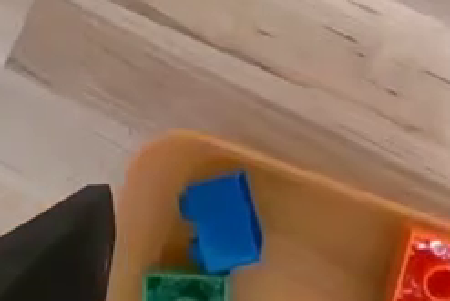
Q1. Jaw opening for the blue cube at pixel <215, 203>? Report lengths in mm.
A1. 23 mm.

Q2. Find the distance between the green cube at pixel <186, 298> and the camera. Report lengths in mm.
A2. 222 mm.

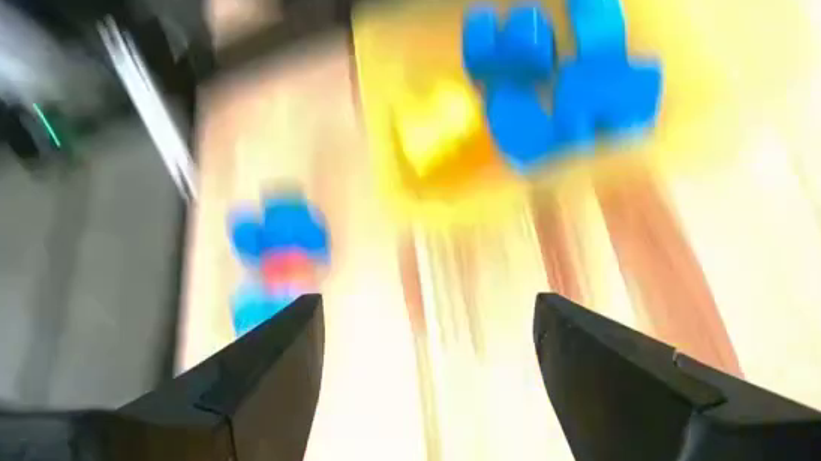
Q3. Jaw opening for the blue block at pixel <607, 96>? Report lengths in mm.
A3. 62 mm.

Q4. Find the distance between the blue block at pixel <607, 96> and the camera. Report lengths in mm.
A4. 307 mm.

